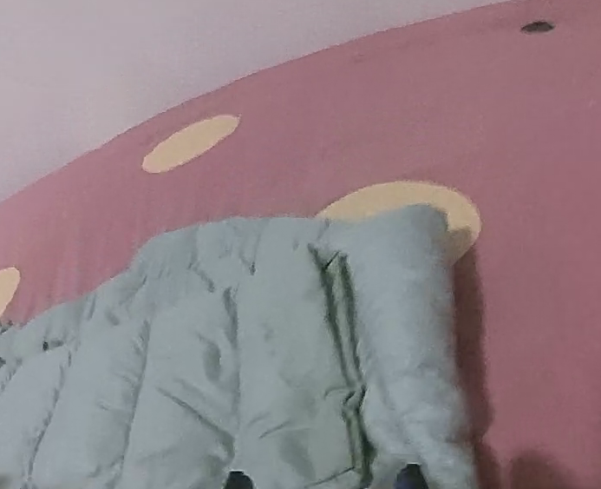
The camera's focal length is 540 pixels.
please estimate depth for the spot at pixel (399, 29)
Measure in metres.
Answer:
Estimated at 0.585 metres.
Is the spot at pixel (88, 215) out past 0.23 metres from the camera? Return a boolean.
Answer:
True
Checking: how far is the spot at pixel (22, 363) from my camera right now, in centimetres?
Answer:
The camera is 29.7 centimetres from the spot at pixel (22, 363).
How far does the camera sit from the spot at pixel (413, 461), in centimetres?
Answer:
15.3 centimetres.
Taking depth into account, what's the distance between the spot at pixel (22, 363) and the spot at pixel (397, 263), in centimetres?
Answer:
23.6 centimetres or so.
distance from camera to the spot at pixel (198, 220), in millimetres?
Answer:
I'd say 374 millimetres.
